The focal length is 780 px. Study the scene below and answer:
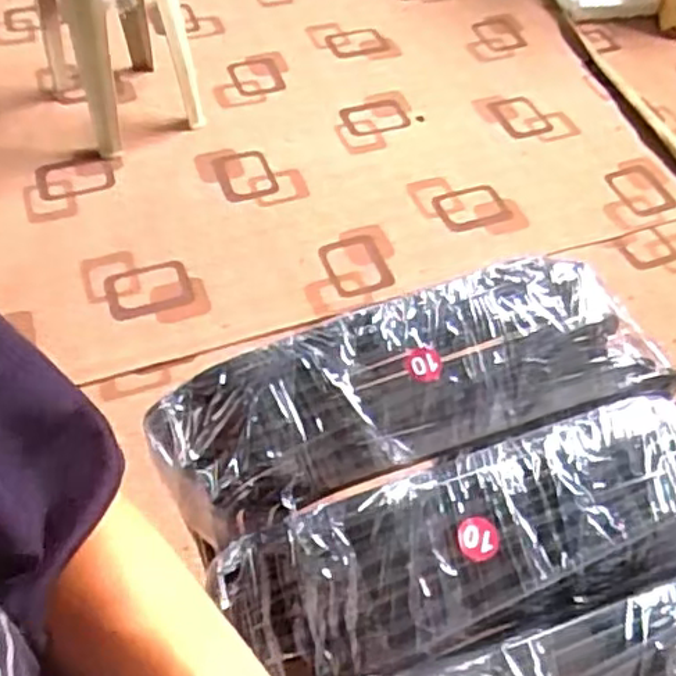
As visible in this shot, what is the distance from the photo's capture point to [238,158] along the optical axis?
2.027 metres

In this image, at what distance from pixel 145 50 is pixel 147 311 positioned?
2.955ft

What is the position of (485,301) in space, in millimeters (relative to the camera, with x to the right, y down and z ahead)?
(109, -27, 570)

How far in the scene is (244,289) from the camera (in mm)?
1786

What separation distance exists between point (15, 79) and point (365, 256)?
1154 millimetres

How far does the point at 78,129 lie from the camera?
2058 mm

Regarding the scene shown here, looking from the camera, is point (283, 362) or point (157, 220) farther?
point (157, 220)

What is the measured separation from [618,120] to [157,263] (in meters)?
1.343

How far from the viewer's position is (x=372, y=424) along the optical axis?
0.522 meters

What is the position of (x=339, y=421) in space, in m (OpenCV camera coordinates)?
(0.001, 0.056, 0.525)

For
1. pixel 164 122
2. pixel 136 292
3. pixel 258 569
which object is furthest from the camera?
pixel 164 122

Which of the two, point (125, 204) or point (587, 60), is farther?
point (587, 60)

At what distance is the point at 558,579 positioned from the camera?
0.458 m

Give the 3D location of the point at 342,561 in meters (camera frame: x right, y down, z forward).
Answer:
(0.003, 0.129, 0.454)

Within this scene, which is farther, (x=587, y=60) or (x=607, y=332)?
(x=587, y=60)

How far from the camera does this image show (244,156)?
6.717 feet

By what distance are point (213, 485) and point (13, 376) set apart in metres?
0.256

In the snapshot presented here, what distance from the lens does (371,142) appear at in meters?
2.064

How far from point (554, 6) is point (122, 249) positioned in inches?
63.17

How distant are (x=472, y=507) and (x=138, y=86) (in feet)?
6.984

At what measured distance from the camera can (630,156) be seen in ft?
6.782

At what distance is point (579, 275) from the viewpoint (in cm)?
59.0

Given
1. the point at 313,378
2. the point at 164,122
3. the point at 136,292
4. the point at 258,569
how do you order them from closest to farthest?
1. the point at 258,569
2. the point at 313,378
3. the point at 136,292
4. the point at 164,122
